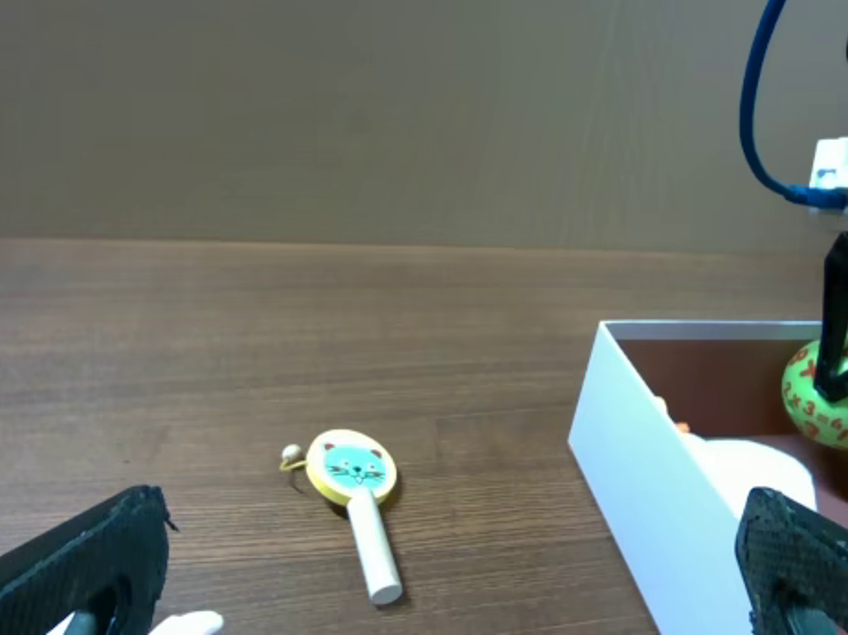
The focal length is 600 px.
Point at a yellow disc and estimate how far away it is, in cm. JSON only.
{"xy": [351, 463], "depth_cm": 32.3}
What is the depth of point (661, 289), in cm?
60.8
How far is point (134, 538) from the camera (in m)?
0.086
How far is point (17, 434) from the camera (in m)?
0.337
